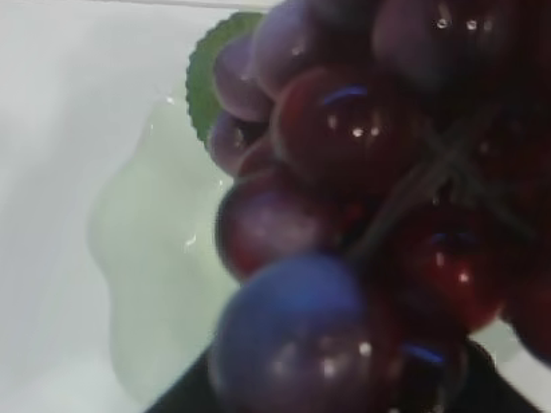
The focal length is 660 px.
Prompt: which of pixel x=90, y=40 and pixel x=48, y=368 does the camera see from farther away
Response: pixel x=90, y=40

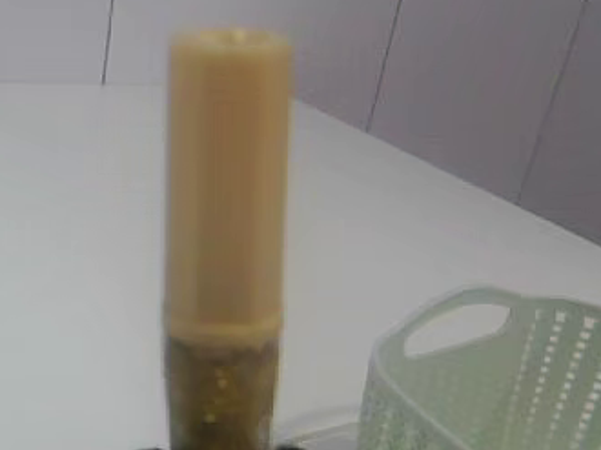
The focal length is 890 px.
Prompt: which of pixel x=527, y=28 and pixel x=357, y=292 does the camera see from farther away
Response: pixel x=527, y=28

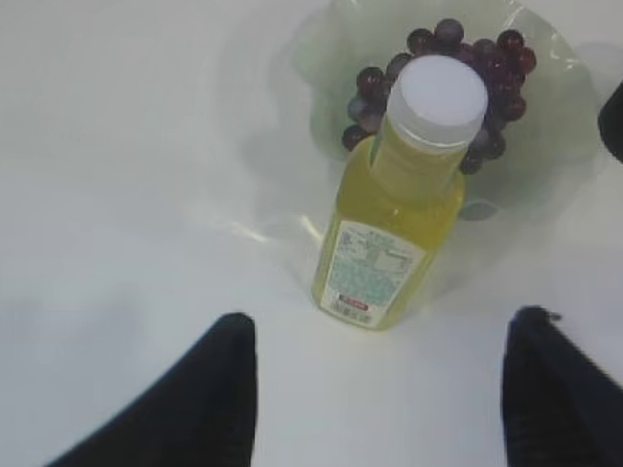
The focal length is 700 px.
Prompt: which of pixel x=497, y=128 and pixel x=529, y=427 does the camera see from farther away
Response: pixel x=497, y=128

